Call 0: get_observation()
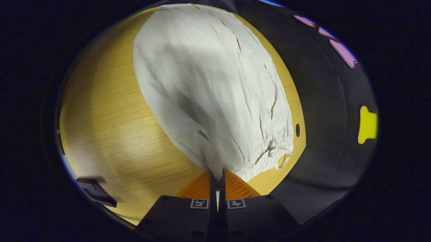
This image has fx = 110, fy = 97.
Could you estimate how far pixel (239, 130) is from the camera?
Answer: 15.9 cm
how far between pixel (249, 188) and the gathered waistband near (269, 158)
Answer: 13.7 cm
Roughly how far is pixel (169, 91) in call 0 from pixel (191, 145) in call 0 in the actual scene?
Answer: 7.7 cm
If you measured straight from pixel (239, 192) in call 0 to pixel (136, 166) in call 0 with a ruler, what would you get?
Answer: 11.2 cm
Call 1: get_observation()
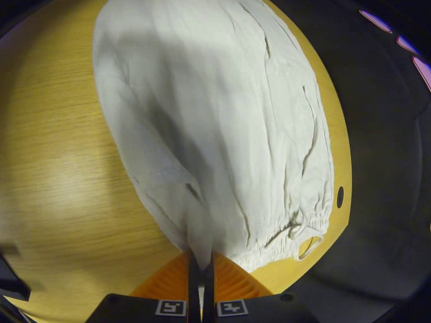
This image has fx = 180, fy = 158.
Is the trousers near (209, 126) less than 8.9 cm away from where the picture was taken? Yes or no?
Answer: No
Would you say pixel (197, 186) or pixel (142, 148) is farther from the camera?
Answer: Pixel (197, 186)
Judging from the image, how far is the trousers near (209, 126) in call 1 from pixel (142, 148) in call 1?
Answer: 5.9 cm
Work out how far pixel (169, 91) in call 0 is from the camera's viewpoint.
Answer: 11.3 cm
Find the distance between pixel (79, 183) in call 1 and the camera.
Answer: 8.9 cm
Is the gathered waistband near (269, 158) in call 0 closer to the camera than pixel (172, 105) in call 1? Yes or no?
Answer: No
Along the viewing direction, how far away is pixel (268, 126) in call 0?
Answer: 19.9 cm
